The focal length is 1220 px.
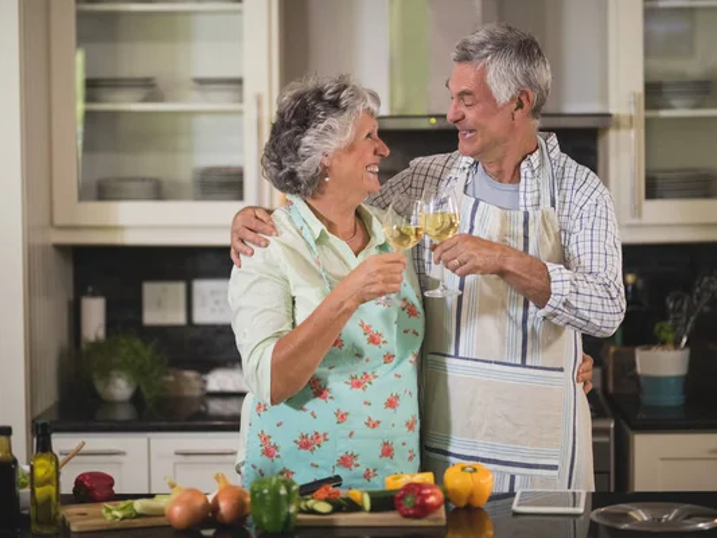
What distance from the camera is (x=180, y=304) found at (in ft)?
14.3

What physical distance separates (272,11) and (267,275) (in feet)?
5.68

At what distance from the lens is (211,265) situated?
4387mm

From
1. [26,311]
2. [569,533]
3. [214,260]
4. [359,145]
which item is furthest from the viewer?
[214,260]

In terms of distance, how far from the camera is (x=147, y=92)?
403cm

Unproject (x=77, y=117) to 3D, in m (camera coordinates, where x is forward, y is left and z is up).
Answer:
(3.96, 0.91, 0.49)

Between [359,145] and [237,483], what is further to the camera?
[237,483]

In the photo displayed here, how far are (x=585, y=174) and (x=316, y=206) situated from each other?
0.60 metres

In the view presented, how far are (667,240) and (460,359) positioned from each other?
1.58 m

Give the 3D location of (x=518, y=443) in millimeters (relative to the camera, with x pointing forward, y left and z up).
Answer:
(2605, -342, -372)

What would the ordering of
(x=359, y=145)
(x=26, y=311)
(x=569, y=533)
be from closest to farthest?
(x=569, y=533), (x=359, y=145), (x=26, y=311)

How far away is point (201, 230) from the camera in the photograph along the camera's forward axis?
3988 millimetres

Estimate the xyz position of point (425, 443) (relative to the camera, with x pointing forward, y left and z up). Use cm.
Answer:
(265, -15, -38)

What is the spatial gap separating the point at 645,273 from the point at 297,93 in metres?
2.19

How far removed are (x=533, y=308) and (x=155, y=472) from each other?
1599 millimetres

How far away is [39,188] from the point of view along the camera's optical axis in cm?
385

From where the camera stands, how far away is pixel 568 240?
104 inches

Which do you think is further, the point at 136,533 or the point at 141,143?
the point at 141,143

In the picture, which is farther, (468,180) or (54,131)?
(54,131)

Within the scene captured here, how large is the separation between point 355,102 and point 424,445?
2.49 feet

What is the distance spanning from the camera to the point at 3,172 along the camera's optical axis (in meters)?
3.62

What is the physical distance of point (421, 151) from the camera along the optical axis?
4.21 m

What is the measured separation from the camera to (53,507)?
214 centimetres
